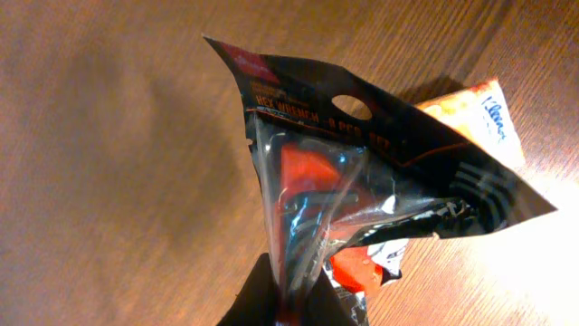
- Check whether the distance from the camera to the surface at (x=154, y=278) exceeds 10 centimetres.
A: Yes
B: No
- A
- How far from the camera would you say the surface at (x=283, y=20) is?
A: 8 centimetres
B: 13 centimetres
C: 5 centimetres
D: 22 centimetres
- D
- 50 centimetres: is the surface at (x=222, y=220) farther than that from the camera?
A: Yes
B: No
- B
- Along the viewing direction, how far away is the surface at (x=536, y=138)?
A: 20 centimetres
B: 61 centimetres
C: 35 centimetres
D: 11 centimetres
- A
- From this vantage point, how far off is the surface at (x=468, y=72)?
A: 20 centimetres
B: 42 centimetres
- A
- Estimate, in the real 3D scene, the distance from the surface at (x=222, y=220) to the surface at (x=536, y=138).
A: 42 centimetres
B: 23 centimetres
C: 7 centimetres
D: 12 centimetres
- B
